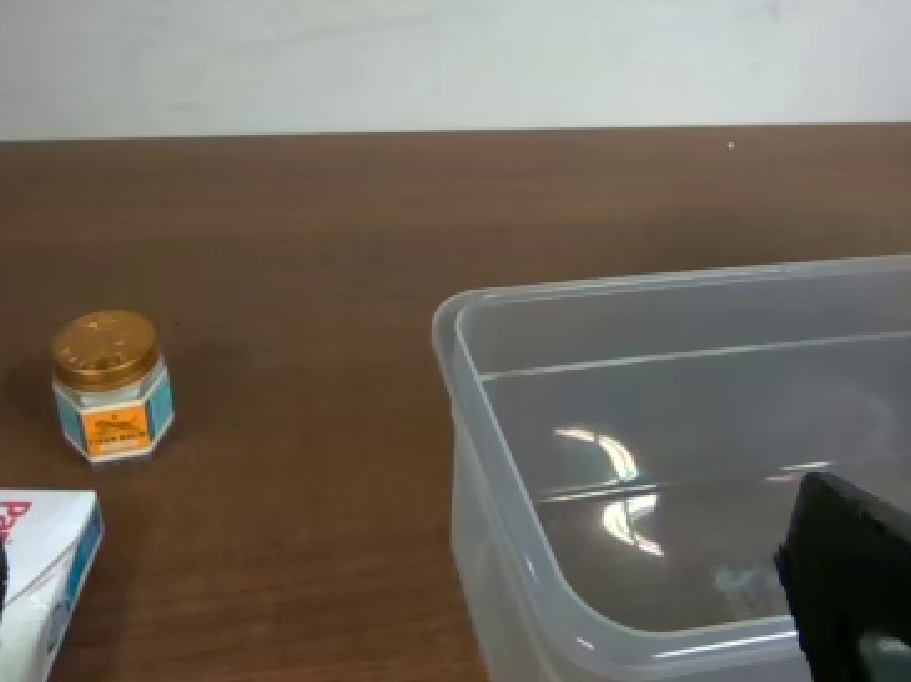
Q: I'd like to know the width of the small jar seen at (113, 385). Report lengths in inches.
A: 1.6 inches
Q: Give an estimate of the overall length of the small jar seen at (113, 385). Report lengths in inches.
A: 2.3 inches
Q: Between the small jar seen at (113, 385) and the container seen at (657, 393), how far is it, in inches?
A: 8.0 inches
